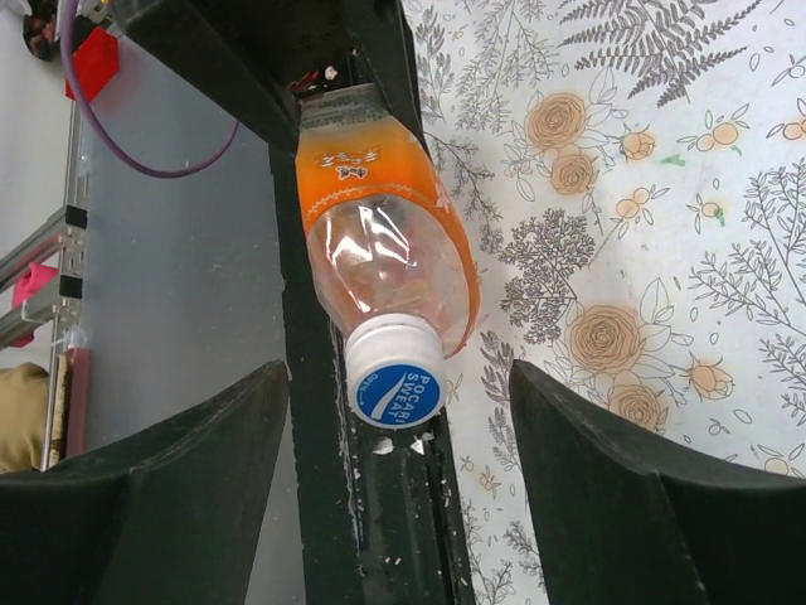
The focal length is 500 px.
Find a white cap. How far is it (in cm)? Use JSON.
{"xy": [393, 352], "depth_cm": 14.0}
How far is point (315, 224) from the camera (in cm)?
16.9
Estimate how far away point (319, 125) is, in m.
0.19
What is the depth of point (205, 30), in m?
0.15
